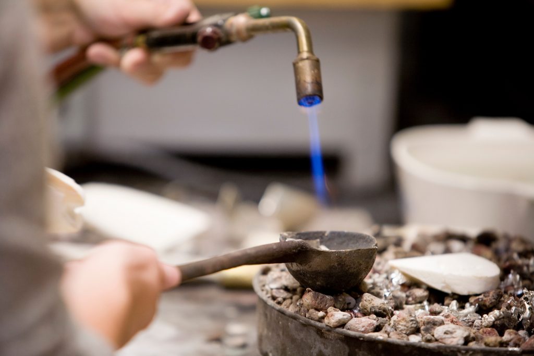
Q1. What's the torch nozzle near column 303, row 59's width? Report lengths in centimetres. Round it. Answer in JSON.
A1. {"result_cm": 2}

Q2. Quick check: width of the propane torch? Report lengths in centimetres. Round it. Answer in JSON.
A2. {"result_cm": 4}

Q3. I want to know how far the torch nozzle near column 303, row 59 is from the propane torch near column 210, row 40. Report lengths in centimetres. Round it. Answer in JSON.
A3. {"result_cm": 19}

